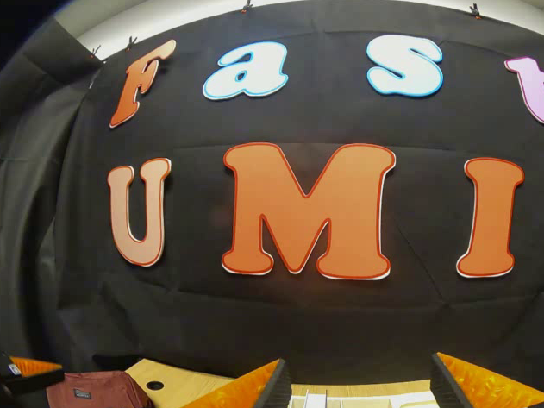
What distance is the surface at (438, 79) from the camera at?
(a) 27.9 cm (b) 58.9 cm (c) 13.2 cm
(b) 58.9 cm
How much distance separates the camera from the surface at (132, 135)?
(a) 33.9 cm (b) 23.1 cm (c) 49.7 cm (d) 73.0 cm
(d) 73.0 cm
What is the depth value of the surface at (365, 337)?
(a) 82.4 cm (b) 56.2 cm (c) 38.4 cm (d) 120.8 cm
(b) 56.2 cm
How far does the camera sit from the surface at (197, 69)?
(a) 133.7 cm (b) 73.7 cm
(b) 73.7 cm
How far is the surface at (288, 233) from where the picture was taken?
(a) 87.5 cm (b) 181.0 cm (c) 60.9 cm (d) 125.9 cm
(c) 60.9 cm
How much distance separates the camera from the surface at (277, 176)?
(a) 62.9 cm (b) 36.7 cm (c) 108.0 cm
(a) 62.9 cm
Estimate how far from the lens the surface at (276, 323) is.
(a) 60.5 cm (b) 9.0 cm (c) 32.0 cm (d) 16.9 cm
(a) 60.5 cm
